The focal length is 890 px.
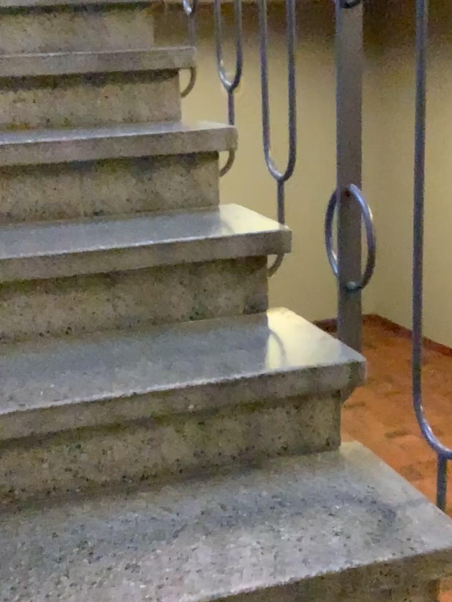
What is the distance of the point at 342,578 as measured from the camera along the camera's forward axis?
1.16 m

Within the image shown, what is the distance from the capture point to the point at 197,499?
135cm

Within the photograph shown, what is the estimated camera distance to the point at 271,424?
4.69 feet

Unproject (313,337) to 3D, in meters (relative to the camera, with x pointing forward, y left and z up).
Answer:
(1.55, -0.15, -0.06)

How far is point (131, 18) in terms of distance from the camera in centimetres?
233

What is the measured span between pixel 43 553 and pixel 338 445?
54 cm

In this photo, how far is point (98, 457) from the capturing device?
1.36 meters

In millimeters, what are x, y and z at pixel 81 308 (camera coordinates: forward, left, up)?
(1603, 263, -14)

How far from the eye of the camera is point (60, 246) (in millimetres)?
1646

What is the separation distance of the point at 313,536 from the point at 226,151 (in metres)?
0.97

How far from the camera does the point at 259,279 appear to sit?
1714 millimetres

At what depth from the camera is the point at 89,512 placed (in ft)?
4.34

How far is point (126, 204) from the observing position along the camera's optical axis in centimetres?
187

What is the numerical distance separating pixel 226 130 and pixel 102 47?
1.53 feet

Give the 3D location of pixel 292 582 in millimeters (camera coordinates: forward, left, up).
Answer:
(1131, -85, -358)
